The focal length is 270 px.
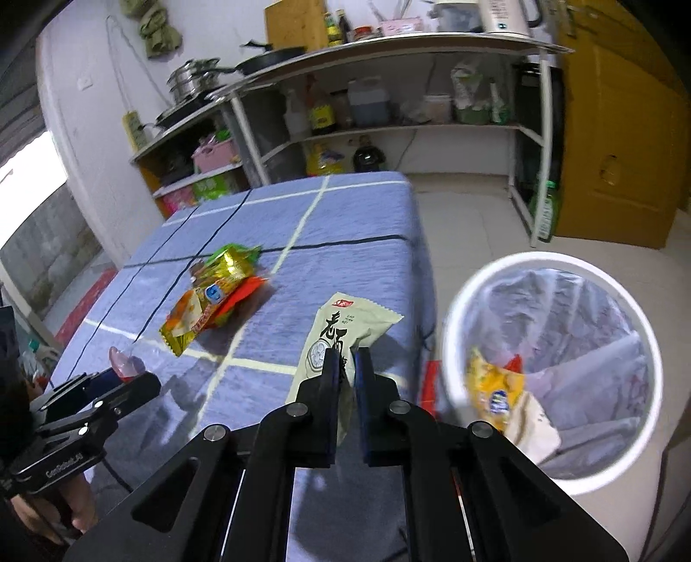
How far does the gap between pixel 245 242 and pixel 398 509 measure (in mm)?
350

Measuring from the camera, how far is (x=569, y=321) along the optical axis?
237 mm

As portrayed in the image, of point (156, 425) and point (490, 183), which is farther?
point (490, 183)

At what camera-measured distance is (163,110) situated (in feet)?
3.254

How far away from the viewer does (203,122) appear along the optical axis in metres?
0.855

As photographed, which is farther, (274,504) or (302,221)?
(302,221)

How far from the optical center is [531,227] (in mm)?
792

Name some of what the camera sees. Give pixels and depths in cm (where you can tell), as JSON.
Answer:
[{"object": "pale green printed snack packet", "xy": [341, 342]}, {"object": "yellow wrapper", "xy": [492, 389], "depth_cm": 27.0}, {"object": "yellow crinkled snack bag", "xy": [194, 316], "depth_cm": 18.9}]

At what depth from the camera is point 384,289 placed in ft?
0.743

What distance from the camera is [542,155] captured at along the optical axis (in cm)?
57.0

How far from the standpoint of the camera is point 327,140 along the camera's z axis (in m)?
1.084

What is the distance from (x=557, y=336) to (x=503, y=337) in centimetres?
8.0

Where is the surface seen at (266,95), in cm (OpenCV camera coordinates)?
(-33.2, -83.3, 87.7)

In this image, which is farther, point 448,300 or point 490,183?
point 490,183

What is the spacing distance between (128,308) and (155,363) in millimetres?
172

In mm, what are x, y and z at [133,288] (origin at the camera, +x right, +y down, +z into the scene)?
(-365, -4, 354)

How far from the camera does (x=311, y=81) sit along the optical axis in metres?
0.829

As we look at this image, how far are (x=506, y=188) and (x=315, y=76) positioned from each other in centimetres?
102.7
